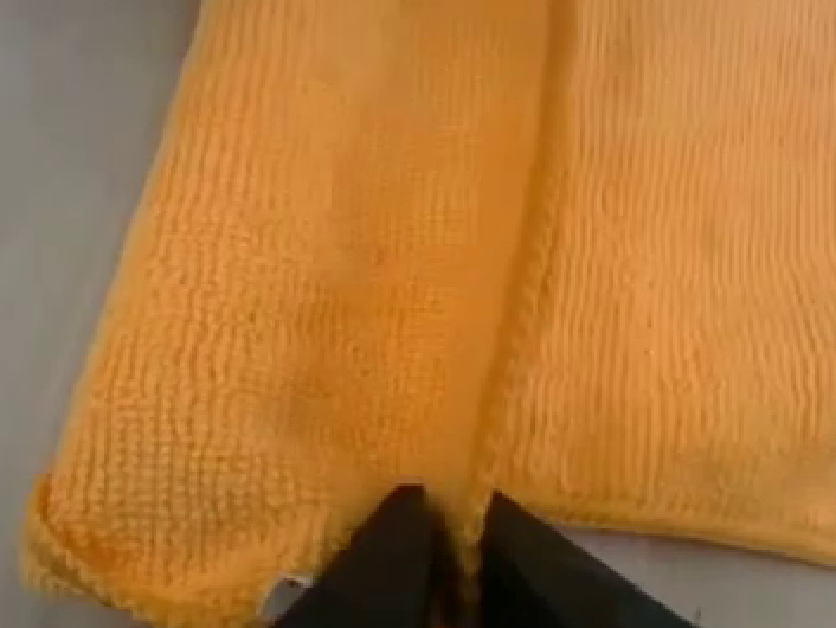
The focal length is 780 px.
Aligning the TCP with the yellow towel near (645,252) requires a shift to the right.
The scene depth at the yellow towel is 0.14 m.
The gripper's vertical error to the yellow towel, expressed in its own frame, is 0.03 m up.
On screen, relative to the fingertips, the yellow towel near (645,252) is higher.
